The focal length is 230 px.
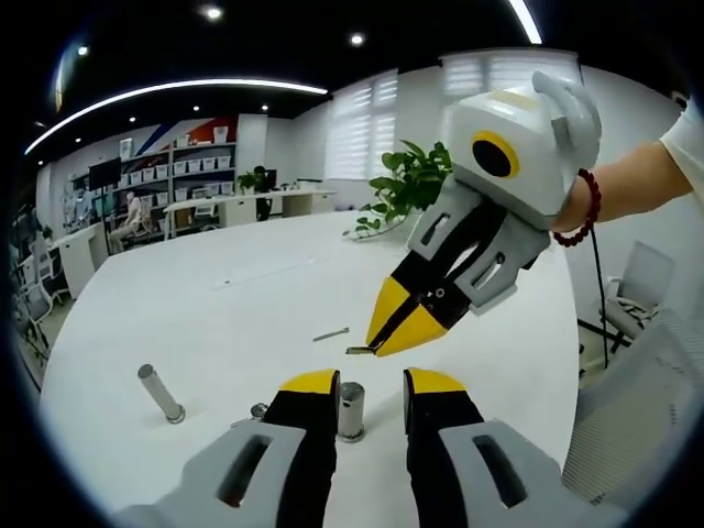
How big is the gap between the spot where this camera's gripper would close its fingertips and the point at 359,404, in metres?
0.048

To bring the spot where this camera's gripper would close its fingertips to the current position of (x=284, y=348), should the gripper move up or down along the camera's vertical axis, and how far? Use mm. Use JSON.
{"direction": "down", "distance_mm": 41}

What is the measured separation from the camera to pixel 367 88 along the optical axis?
290.5 centimetres

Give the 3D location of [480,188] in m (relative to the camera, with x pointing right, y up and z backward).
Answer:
(0.069, 0.049, -0.126)

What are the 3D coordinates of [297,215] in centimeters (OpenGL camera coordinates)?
(-109.4, 82.9, -345.7)

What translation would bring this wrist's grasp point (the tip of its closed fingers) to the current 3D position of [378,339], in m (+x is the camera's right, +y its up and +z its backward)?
(0.004, 0.013, -0.030)

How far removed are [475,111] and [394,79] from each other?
3.598 meters

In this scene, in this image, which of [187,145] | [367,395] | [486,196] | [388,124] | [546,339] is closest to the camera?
[486,196]

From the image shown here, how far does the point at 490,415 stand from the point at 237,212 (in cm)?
295.6

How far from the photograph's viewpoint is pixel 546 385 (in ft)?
0.657

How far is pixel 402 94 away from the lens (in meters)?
2.493

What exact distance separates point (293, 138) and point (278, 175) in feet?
3.342

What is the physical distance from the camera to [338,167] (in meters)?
3.759

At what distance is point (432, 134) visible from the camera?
7.717ft

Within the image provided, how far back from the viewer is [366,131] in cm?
313.1

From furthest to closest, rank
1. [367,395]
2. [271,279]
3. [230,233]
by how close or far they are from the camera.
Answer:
1. [230,233]
2. [271,279]
3. [367,395]

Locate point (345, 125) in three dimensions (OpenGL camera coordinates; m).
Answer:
(-0.373, 2.429, -3.441)

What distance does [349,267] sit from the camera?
0.527m

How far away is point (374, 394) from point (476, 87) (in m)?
2.876

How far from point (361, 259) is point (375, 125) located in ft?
10.360

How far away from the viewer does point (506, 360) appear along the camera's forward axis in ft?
0.834

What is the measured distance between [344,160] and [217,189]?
9.166 ft

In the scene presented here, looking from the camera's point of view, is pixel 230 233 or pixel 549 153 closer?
pixel 549 153

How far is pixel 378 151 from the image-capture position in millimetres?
3034

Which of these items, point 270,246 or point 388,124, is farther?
point 388,124

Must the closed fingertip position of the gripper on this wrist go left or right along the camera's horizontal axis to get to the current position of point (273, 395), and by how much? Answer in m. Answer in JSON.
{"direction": "left", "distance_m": 0.099}

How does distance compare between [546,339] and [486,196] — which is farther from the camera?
[546,339]
